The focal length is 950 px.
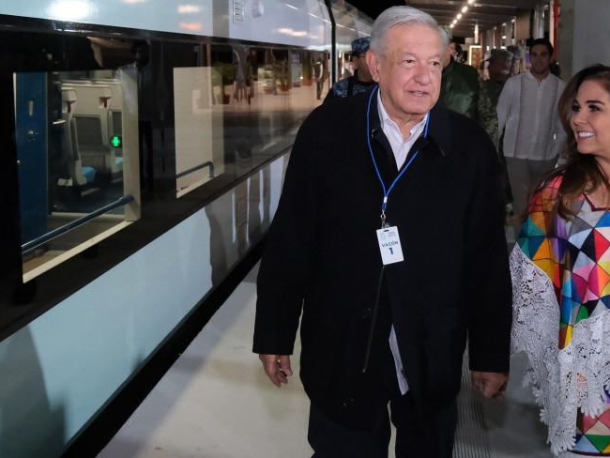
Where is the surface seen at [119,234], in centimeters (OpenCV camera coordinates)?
(-75, 2, 386)

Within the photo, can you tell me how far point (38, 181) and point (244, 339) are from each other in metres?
2.22

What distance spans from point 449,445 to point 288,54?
244 inches

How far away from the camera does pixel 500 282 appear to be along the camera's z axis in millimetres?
2472

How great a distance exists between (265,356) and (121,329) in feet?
4.67

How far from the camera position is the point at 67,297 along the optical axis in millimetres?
3220

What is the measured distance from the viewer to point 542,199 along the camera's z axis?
2.75 metres

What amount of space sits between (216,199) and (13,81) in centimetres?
287

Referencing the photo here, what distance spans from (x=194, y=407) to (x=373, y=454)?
181cm

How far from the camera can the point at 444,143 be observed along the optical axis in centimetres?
237

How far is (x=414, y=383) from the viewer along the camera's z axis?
2395 millimetres

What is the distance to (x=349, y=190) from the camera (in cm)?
240

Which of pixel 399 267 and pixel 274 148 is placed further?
pixel 274 148

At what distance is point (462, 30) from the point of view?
58216 mm

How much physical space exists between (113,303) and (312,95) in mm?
6775

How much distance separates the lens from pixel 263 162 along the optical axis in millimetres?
7474

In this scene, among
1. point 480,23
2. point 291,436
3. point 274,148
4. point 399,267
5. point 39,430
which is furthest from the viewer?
point 480,23

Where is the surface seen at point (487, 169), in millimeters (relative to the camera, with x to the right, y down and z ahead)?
(464, -152, 2412)

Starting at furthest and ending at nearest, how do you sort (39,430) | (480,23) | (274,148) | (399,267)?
(480,23), (274,148), (39,430), (399,267)

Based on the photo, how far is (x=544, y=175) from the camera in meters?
2.82

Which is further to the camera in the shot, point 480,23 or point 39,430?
point 480,23

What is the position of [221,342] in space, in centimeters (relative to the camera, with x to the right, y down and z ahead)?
(-46, 62, 518)

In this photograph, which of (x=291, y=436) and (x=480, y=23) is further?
(x=480, y=23)
